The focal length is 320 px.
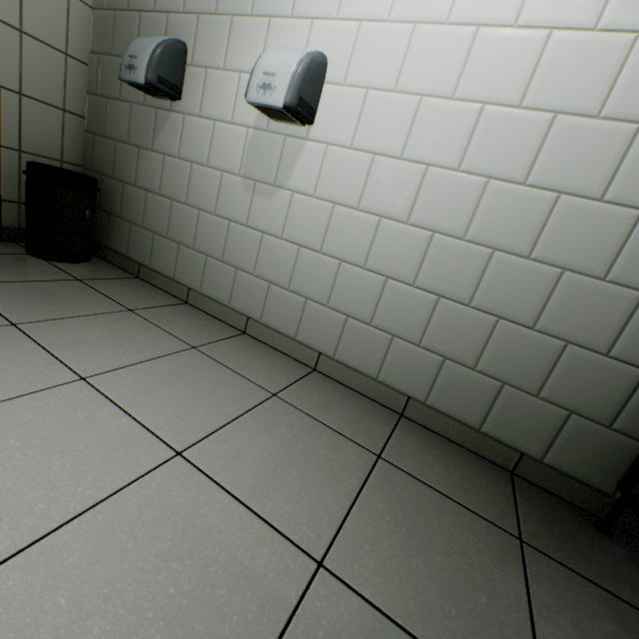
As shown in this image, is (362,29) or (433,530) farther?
(362,29)

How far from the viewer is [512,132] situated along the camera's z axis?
1.21 m

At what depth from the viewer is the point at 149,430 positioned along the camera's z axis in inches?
39.8

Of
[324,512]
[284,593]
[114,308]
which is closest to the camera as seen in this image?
[284,593]

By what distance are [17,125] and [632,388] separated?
3521 mm

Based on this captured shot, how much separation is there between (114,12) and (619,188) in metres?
2.95

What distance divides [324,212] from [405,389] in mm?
962

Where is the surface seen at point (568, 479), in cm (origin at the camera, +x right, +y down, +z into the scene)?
(100, 64, 128)

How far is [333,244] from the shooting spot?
160 cm

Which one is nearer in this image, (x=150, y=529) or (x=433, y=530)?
(x=150, y=529)

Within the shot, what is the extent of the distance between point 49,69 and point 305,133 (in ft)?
6.15

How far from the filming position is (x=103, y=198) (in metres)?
2.37

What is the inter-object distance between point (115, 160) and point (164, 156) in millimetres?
504

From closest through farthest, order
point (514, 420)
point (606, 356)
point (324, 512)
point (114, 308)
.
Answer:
point (324, 512)
point (606, 356)
point (514, 420)
point (114, 308)

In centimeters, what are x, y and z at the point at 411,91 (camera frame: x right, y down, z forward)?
(39, -96, 135)

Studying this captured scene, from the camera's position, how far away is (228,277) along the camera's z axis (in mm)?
1941

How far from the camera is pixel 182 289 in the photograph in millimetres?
2105

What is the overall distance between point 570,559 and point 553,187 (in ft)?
4.15

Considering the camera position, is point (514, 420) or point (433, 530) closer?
point (433, 530)

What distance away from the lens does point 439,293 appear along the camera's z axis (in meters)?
1.41

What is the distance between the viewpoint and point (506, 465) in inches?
54.1

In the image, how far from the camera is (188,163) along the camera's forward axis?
6.40ft

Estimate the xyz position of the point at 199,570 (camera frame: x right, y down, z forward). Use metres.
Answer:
(-0.26, 0.54, 0.69)
